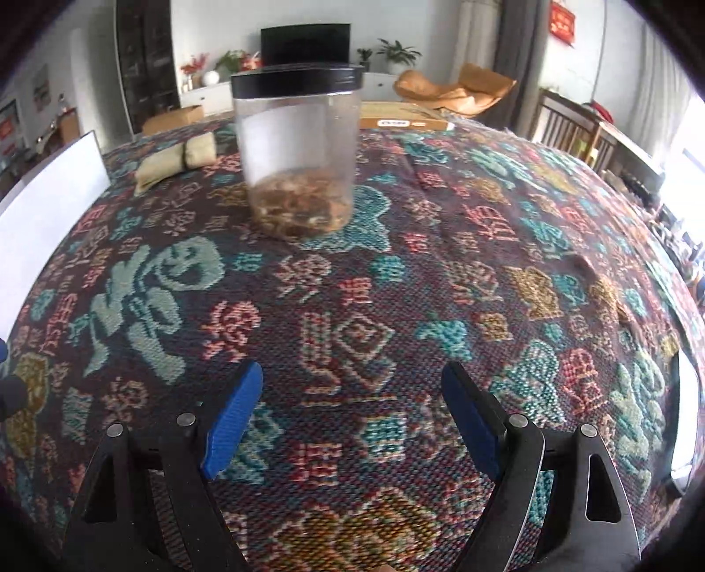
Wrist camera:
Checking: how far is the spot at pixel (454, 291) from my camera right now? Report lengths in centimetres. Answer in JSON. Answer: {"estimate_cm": 16.9}
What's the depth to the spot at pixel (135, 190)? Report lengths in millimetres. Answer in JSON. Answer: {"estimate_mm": 256}
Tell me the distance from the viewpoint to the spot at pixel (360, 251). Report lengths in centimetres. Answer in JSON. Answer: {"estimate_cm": 18.8}
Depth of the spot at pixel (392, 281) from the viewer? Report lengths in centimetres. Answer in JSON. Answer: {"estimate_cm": 17.2}
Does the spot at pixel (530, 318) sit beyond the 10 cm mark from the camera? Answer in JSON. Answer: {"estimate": true}
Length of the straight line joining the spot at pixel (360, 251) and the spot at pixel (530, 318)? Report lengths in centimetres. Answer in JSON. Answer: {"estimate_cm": 12.9}
